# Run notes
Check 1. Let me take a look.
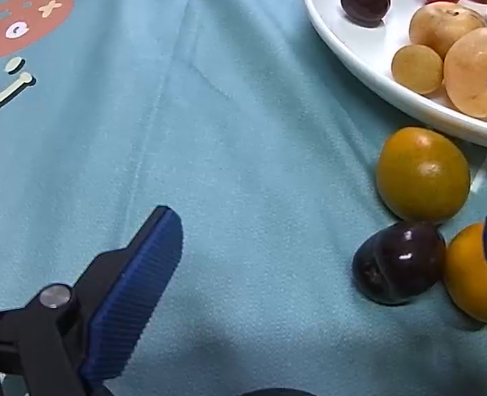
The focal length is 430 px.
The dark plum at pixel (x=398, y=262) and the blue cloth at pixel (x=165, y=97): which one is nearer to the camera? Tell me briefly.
The dark plum, by the look of it.
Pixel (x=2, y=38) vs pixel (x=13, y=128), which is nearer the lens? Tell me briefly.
Pixel (x=13, y=128), I think.
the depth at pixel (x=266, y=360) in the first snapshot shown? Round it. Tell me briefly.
Depth: 6 inches.
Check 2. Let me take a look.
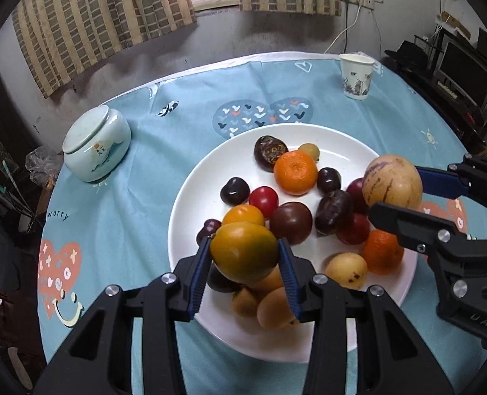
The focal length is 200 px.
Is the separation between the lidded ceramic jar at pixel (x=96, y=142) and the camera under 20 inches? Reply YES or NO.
YES.
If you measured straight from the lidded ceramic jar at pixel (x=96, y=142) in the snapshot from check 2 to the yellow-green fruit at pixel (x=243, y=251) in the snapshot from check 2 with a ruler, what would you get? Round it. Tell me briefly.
Estimated: 11 inches.
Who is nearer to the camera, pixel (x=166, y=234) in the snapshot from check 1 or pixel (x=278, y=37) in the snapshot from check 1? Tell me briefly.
Looks like pixel (x=166, y=234) in the snapshot from check 1.
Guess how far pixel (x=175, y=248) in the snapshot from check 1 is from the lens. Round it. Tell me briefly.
5 inches, roughly.
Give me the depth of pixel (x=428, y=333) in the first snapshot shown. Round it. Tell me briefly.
The camera is 6 inches from pixel (x=428, y=333) in the first snapshot shown.
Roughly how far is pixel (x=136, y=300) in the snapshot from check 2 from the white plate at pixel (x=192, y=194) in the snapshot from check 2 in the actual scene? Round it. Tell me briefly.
6 inches or so.
